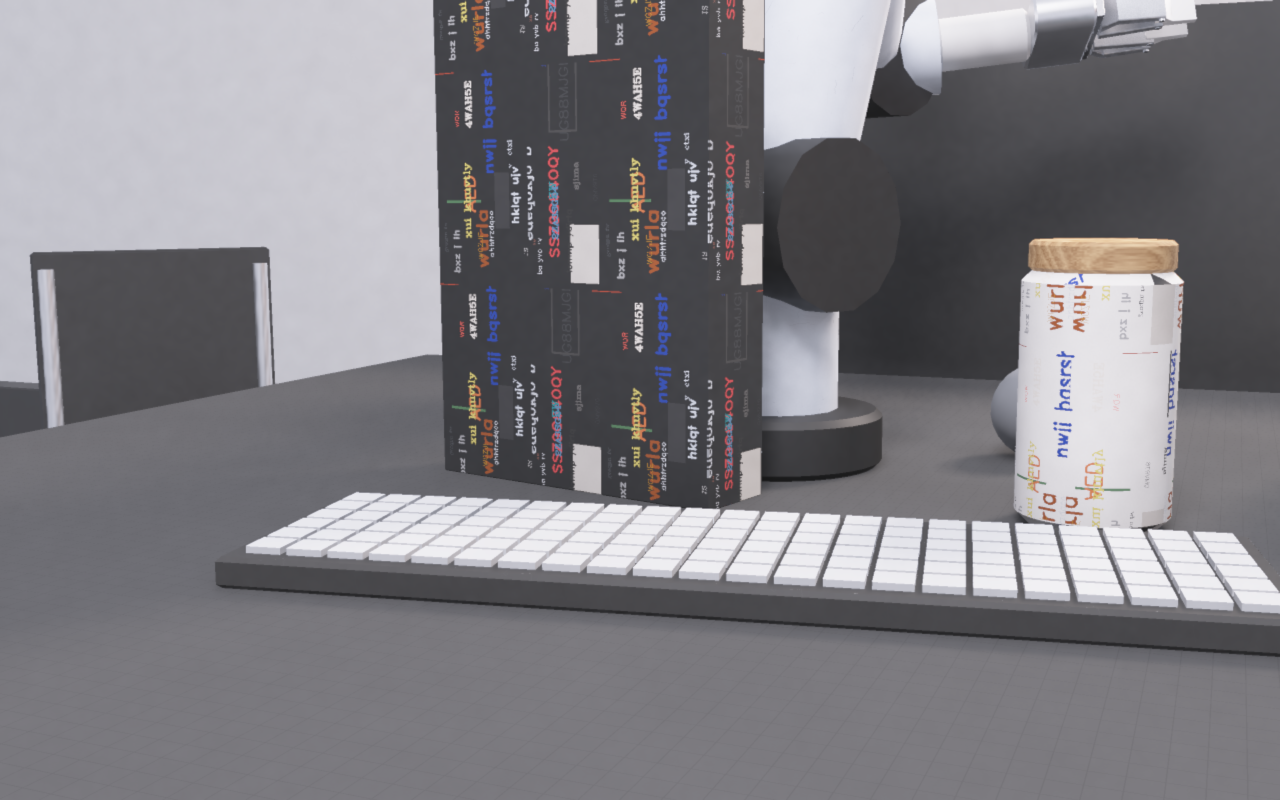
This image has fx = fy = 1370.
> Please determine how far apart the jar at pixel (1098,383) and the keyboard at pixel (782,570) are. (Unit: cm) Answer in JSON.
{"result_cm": 20.6}
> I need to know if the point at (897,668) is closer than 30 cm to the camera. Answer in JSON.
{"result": false}
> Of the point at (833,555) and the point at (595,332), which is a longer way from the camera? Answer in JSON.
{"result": "point at (595,332)"}
